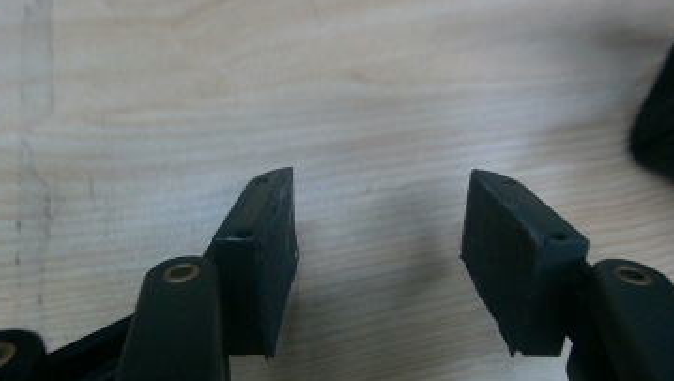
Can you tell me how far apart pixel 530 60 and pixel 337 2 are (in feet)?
0.234

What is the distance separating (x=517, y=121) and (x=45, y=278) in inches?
5.73

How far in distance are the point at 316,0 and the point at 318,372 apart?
12.3 centimetres

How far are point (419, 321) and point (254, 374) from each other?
4.4 cm

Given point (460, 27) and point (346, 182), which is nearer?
point (346, 182)

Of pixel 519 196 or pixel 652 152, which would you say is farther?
pixel 652 152

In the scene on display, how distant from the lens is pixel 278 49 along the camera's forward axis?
139 millimetres

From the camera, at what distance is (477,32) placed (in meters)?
0.144

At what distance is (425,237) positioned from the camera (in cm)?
11.6

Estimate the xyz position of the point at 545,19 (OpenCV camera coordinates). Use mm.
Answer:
(77, -63, 147)

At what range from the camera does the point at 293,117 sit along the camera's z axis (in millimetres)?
129

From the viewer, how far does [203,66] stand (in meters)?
0.136

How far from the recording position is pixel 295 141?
0.413ft

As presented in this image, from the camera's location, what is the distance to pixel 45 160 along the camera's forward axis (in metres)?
0.122

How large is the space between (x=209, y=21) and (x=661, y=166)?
15.4cm

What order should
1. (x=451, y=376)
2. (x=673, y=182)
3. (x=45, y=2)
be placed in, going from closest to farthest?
(x=451, y=376)
(x=673, y=182)
(x=45, y=2)

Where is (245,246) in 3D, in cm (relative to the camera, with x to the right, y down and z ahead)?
(-1.6, 1.0, 7.0)

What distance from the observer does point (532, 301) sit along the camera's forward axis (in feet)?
0.231

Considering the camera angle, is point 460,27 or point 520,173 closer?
point 520,173

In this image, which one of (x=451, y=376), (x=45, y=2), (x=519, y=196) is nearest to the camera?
(x=519, y=196)

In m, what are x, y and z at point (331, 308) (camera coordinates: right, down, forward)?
(-0.001, 0.031, 0.108)

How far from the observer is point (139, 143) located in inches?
4.91

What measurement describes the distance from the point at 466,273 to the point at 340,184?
1.71 inches
